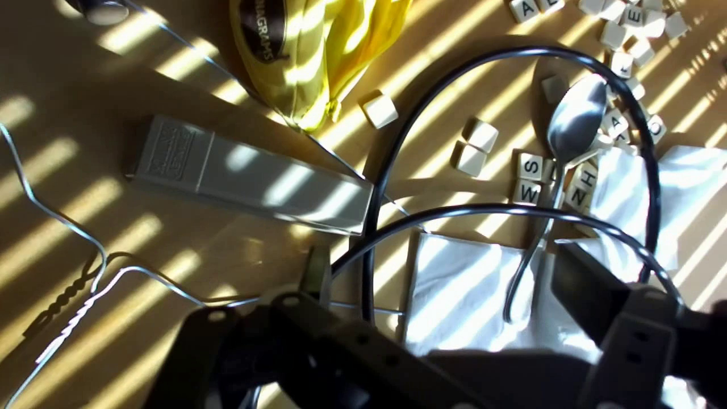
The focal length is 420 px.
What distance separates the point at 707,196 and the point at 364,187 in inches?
11.26

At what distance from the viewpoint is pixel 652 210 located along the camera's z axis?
1.016ft

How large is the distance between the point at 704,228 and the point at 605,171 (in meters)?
0.12

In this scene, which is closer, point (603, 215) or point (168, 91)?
point (168, 91)

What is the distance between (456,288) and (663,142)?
20.6cm

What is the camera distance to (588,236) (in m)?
0.30

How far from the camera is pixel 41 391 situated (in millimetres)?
221

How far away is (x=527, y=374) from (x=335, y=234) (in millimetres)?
183

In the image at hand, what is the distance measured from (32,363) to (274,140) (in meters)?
0.17

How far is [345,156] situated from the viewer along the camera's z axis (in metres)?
0.26

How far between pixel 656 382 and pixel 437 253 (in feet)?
0.66

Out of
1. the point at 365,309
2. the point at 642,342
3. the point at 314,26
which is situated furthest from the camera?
the point at 365,309

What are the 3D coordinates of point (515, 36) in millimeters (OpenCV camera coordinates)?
(104, -120, 292)

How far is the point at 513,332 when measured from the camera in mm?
298

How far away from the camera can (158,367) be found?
0.779ft

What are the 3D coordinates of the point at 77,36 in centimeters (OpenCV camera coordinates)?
(-15.7, -9.3, 22.6)

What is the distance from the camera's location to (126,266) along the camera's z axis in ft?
0.76

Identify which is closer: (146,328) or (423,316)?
(146,328)

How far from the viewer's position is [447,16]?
0.918ft

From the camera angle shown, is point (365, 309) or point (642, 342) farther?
point (365, 309)

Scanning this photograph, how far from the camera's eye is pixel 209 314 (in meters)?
0.10

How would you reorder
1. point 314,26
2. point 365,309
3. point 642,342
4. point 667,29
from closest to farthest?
point 642,342
point 314,26
point 365,309
point 667,29

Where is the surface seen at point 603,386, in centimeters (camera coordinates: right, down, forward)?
(4.3, 3.3, 7.6)
